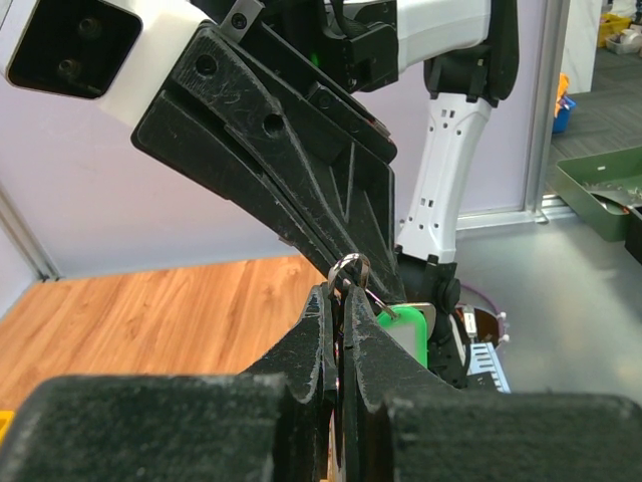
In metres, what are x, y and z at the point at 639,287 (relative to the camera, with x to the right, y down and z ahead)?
(0.476, 0.070, 0.619)

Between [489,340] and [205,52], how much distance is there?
55.0 centimetres

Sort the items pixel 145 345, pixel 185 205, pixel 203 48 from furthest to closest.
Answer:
1. pixel 185 205
2. pixel 145 345
3. pixel 203 48

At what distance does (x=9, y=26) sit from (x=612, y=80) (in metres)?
4.649

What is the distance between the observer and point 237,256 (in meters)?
0.932

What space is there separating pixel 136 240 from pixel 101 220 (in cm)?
7.6

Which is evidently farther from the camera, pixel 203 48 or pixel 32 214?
pixel 32 214

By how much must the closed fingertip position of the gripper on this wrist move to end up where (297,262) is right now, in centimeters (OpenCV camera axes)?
(-4.9, 2.2, 66.5)

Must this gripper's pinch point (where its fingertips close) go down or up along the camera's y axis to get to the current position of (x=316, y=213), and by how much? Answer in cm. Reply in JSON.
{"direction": "up", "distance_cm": 2.9}

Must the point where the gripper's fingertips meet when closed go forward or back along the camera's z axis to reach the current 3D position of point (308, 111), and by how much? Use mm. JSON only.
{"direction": "forward", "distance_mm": 35}

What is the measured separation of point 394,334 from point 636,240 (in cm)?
68.9

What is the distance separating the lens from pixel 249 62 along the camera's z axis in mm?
170

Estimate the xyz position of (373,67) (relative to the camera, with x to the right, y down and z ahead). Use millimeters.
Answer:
(35, -116, 290)

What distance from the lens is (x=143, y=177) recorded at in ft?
2.740

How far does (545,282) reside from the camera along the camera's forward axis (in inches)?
26.06

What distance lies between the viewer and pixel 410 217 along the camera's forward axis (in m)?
0.526

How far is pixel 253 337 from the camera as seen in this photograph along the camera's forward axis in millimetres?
673

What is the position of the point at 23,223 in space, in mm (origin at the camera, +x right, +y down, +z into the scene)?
(-594, -35, 891)

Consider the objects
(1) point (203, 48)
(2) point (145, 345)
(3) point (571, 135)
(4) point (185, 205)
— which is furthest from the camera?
(3) point (571, 135)

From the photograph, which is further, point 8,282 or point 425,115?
point 8,282

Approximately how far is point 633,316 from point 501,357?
0.668 feet

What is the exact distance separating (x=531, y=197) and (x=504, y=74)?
41.6 cm

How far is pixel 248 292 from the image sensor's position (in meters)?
0.766

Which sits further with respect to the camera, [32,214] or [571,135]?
[571,135]

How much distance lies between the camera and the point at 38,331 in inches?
30.27

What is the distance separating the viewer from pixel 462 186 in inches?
20.23

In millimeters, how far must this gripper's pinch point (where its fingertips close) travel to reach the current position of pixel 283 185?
48
